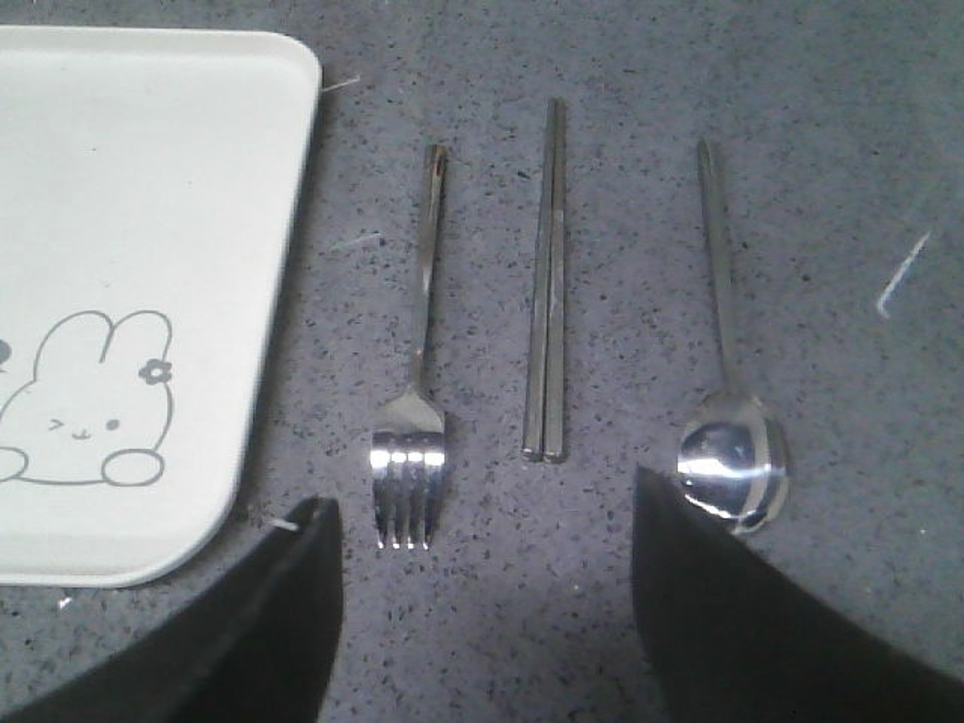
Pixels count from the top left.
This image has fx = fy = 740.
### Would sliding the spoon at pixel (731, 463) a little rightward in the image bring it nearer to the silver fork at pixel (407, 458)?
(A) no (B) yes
(A)

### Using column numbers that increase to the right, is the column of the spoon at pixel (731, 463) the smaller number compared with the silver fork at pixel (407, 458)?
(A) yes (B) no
(B)

